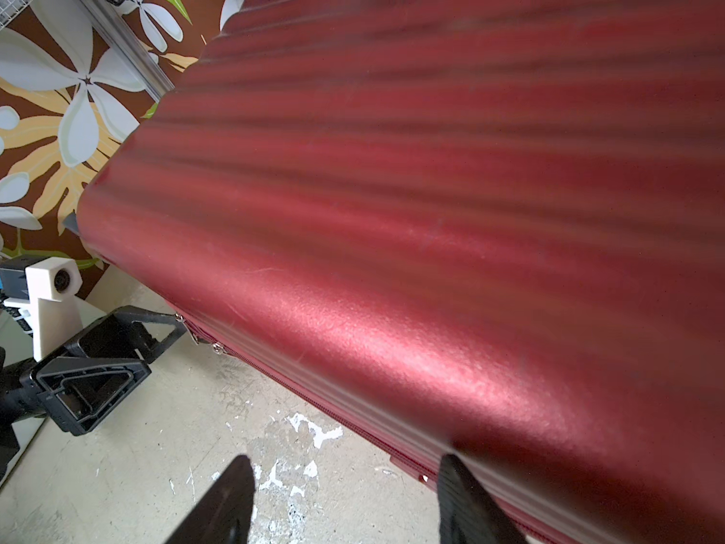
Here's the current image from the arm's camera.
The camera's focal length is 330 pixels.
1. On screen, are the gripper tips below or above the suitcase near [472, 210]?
Below.
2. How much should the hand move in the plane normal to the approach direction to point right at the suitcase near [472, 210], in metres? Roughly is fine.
Right by 0.04 m / up by 0.06 m.
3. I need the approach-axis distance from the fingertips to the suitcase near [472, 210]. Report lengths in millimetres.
Approx. 32 mm.
